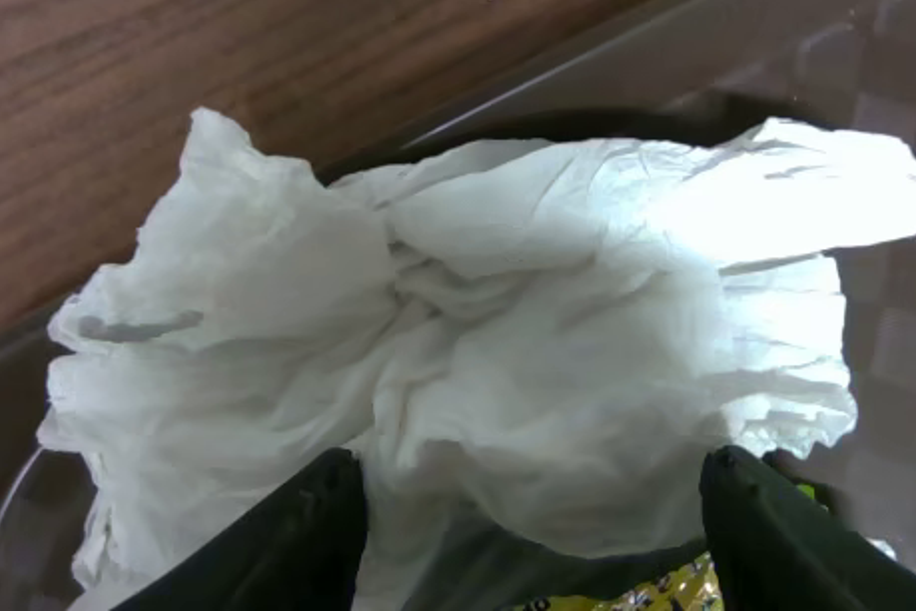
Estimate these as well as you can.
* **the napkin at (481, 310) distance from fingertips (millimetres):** 26
